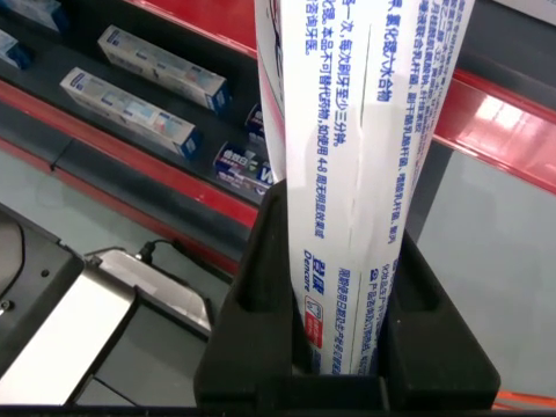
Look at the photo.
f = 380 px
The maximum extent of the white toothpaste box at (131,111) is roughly 243 millimetres.
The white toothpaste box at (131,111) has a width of 50 millimetres.
